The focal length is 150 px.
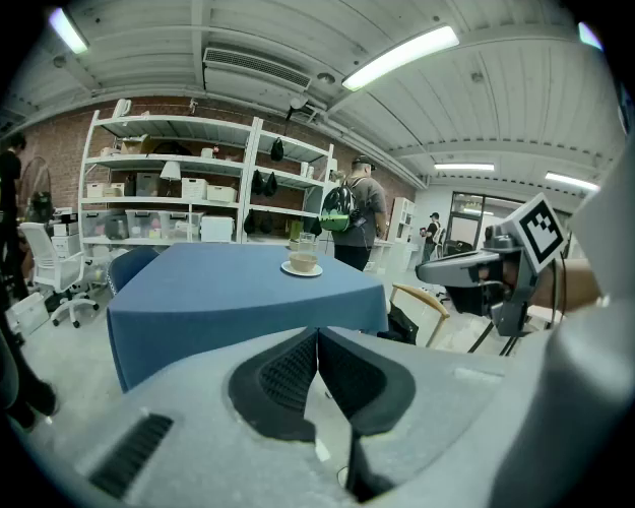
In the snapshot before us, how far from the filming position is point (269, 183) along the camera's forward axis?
5.015 ft

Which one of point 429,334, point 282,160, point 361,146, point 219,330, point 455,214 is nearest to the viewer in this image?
point 219,330

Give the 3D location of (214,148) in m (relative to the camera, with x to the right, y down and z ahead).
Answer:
(-1.090, -1.123, 1.261)

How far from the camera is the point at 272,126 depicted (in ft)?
6.343

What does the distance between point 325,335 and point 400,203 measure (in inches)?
179.88

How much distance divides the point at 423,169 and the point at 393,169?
50.57 inches

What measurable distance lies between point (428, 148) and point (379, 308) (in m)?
3.637

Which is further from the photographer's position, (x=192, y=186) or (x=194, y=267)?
(x=192, y=186)

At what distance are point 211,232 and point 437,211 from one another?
5.732 metres

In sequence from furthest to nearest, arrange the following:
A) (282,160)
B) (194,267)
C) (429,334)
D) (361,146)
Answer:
1. (361,146)
2. (282,160)
3. (429,334)
4. (194,267)

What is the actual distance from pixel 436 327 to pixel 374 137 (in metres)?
3.623

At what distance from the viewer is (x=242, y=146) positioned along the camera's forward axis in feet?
5.746

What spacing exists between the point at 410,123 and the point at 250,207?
304.2cm

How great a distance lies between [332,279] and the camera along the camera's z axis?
529 millimetres

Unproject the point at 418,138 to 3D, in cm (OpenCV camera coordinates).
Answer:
(204.9, -235.0, 235.5)

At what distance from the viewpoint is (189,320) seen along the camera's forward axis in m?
0.240

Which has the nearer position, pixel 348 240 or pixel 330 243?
pixel 348 240

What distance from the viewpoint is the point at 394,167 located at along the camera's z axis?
10.350 feet

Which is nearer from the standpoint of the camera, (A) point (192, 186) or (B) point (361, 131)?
(A) point (192, 186)

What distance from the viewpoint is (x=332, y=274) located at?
0.578m

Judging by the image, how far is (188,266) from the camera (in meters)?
0.416

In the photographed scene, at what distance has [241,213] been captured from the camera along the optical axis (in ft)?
4.950

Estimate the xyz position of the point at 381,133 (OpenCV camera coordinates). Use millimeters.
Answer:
(1308, -2460, 2525)
